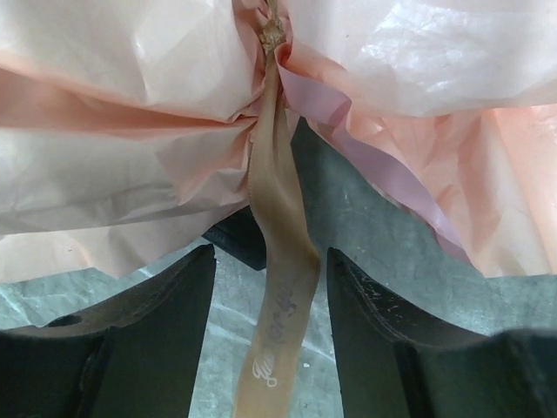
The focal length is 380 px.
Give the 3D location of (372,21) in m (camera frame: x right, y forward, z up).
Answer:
(0.021, 0.085, 0.043)

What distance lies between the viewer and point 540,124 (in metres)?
0.116

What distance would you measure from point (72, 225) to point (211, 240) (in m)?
0.087

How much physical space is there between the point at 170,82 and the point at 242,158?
3.2 centimetres

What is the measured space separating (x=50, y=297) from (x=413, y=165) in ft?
0.644

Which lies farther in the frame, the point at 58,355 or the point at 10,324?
the point at 10,324

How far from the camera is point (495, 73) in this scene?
0.290 feet

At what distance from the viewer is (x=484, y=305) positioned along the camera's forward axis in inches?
6.29

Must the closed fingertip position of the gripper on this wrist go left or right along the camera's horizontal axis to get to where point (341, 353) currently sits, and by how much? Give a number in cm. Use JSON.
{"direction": "right", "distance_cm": 2.2}

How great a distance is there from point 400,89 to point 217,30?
47 mm

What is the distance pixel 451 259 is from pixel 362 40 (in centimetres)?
10.9

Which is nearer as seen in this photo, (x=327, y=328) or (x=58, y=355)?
(x=58, y=355)

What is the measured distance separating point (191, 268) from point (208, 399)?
114 millimetres

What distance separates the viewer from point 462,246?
0.358 feet

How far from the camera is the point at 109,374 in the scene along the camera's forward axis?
0.062m

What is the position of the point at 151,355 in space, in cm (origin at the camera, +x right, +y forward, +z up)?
(-2.8, 8.2, -3.2)

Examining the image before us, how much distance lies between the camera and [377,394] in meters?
0.069

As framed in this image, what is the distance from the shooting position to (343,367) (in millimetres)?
107

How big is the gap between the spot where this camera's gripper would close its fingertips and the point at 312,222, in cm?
2.9

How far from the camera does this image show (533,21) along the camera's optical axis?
0.271 feet

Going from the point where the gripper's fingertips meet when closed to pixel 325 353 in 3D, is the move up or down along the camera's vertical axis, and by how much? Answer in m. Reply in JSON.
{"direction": "down", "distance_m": 0.051}

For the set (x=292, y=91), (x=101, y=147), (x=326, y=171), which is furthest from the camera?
(x=326, y=171)

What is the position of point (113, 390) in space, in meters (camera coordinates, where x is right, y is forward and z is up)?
(-0.029, 0.065, -0.031)

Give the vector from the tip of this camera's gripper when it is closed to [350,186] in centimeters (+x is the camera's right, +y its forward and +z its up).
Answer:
(3.4, 1.2, 2.8)

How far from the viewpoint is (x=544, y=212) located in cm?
11.5

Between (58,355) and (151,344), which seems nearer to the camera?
(58,355)

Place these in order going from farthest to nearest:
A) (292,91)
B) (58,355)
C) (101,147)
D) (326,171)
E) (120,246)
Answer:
(326,171) → (120,246) → (292,91) → (101,147) → (58,355)
